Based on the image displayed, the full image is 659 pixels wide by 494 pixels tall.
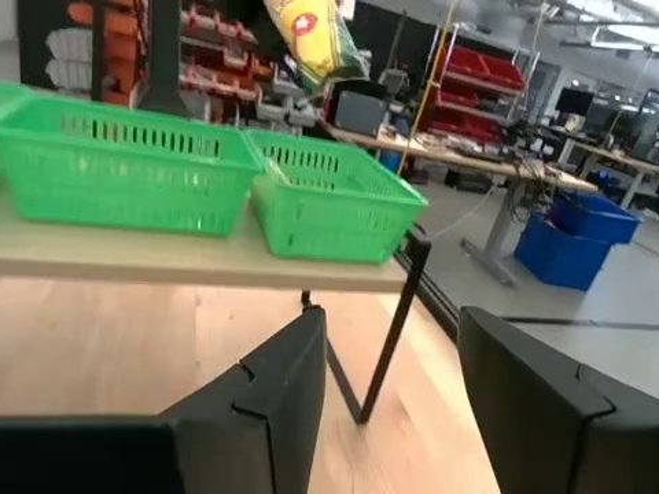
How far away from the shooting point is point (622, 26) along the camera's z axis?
418.0 centimetres

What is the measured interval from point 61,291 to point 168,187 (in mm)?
265

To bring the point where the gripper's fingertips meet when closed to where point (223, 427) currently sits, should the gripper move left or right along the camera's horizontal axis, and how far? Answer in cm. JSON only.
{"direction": "left", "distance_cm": 2.6}

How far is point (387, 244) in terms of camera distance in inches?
12.83

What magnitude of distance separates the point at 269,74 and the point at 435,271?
156.7 centimetres

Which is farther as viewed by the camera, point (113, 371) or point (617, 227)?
point (617, 227)

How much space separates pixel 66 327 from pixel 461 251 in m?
3.124

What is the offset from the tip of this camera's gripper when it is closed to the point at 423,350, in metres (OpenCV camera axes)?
(0.095, 0.102, 0.403)

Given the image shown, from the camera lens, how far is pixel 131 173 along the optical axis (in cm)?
27.3

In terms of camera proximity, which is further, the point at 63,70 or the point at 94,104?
the point at 63,70

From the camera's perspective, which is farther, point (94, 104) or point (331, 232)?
point (94, 104)

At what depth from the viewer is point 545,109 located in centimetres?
470.3

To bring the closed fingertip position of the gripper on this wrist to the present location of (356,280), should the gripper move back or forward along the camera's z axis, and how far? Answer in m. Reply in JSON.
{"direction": "forward", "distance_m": 0.203}

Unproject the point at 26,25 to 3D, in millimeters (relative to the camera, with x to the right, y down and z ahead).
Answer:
(-1960, -1438, 2929)

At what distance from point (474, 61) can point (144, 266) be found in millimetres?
4731

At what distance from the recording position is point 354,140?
7.229ft

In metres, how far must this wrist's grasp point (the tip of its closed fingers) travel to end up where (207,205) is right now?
0.218

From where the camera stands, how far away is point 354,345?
493mm

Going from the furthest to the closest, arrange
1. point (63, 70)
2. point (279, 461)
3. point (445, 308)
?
point (63, 70) → point (445, 308) → point (279, 461)

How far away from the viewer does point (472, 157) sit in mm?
2561

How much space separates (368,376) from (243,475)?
0.415m

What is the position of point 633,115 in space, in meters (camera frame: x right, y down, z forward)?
(3.214, -1.385, 4.494)

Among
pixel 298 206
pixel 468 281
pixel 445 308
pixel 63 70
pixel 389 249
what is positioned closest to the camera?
pixel 298 206

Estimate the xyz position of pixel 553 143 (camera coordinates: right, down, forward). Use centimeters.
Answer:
(243.2, -112.1, 466.1)

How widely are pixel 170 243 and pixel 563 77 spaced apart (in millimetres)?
5323

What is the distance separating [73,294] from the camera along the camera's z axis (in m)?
0.467

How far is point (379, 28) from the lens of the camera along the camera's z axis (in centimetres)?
419.5
